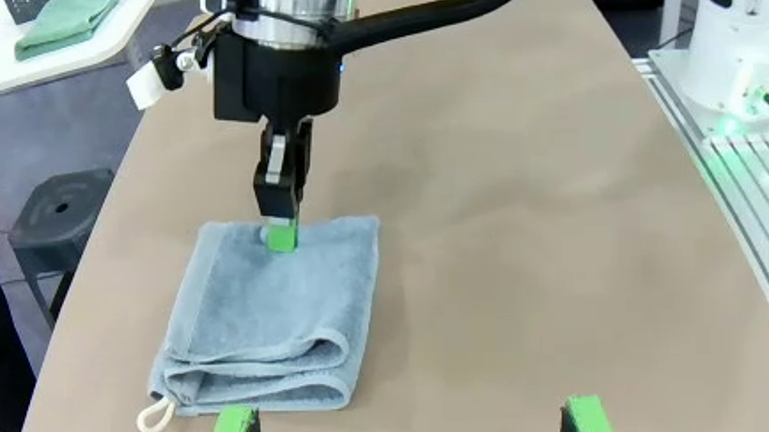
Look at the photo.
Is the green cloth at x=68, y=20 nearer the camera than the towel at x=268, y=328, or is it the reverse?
That would be the towel.

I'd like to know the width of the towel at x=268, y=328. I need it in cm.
My estimate is 15.4 centimetres.

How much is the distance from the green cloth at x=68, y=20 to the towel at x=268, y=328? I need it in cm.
Close to 81.8 centimetres.

